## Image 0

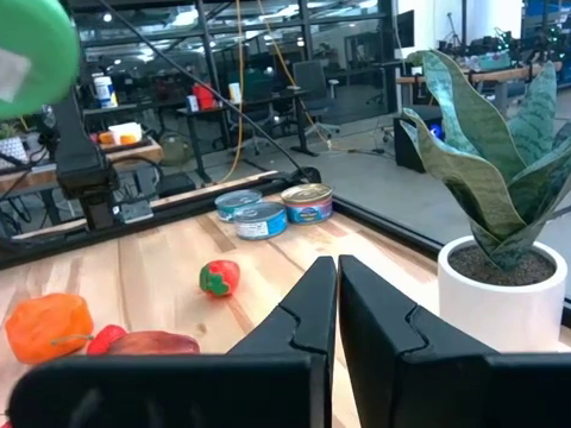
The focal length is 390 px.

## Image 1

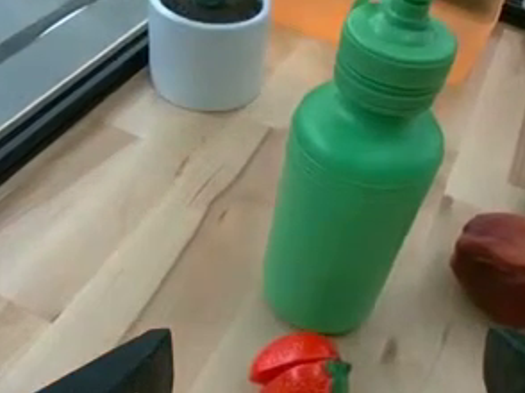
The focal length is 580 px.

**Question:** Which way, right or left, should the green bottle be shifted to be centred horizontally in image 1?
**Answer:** left

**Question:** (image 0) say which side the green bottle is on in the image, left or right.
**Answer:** left

